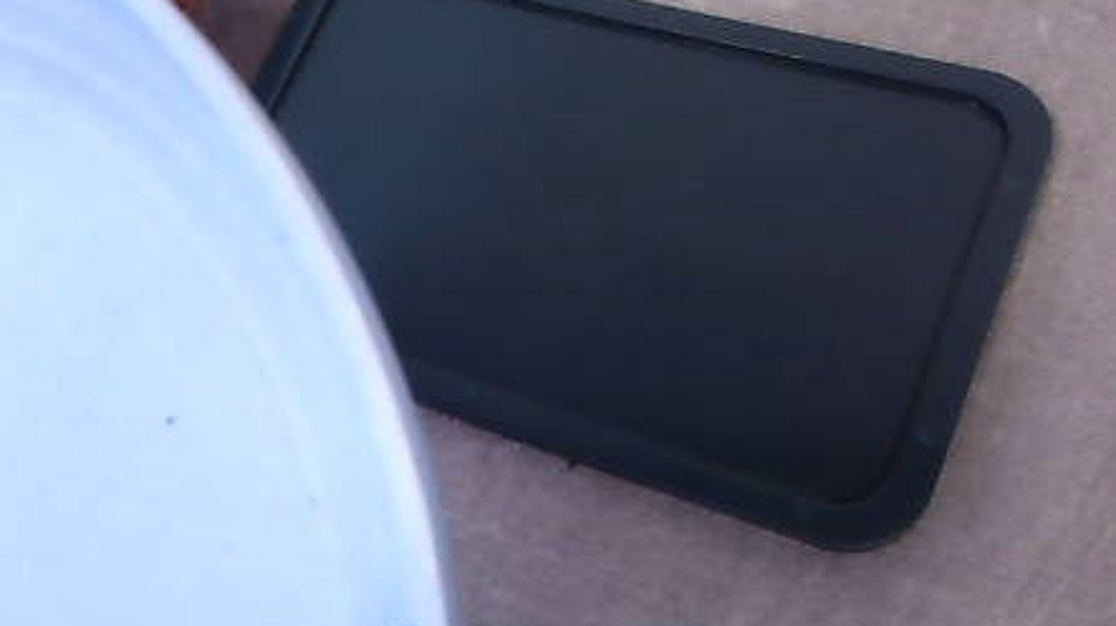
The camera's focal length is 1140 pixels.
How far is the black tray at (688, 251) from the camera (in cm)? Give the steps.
Actual span ≈ 26.7 cm
Edges: (259, 86), (982, 334)
Span in the image = √((982 − 259)² + (334 − 86)²) = 764 px
Distance from the camera = focal length × actual span / span in the image = 1140 × 26.7 / 764 = 39.8 cm
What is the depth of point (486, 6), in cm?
42.6
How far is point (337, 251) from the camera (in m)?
0.108
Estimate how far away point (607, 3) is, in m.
0.410
